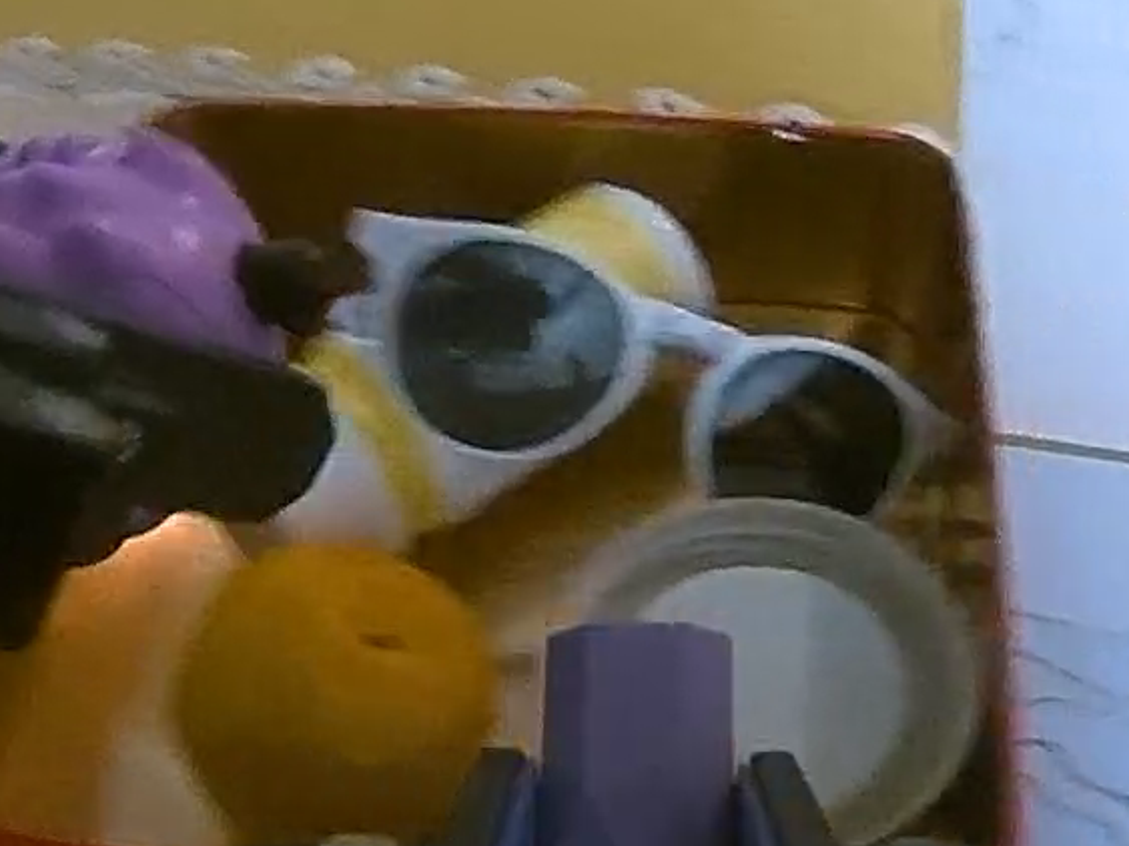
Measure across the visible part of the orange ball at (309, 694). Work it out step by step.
Real size: about 5.4 cm
Edge pixels: (170, 710), (503, 673)
Apparent size = sqrt((503 - 170)^2 + (710 - 673)^2) = 335 px
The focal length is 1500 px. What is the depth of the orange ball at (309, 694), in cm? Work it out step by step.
Depth = focal length * real size / apparent size = 1500 * 5.4 / 335 = 24.2 cm
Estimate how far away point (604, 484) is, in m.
0.311
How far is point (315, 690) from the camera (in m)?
0.221
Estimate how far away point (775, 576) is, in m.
0.268
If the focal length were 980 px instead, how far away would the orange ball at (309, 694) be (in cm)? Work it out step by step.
Depth = focal length * real size / apparent size = 980 * 5.4 / 335 = 15.8 cm
